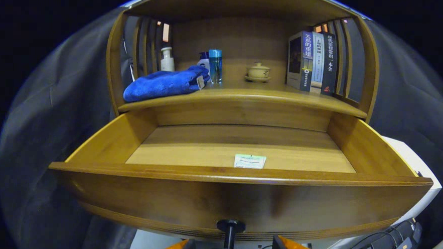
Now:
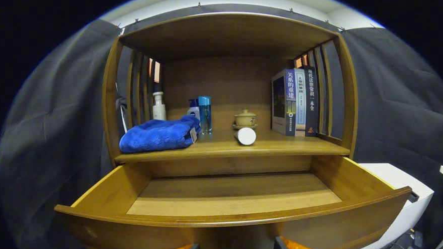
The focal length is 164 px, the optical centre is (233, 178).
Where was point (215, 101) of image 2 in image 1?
[227, 54]
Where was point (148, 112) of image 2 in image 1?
[155, 65]
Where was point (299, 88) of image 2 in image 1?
[317, 49]
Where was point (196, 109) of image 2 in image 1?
[207, 60]
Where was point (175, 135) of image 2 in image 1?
[179, 81]
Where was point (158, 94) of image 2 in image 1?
[167, 49]
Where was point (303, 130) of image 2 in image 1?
[319, 87]
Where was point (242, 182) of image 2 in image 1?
[250, 133]
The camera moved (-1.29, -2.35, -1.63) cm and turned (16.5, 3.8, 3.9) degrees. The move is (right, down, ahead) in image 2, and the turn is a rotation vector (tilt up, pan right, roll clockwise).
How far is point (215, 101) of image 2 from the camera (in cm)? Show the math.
Match in image 1: (227, 54)
Lens distortion: too large to triangulate
Depth by eye ≈ 56.4 cm
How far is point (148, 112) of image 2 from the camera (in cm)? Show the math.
Match in image 1: (155, 65)
Lens distortion: too large to triangulate
Depth by eye ≈ 43.1 cm
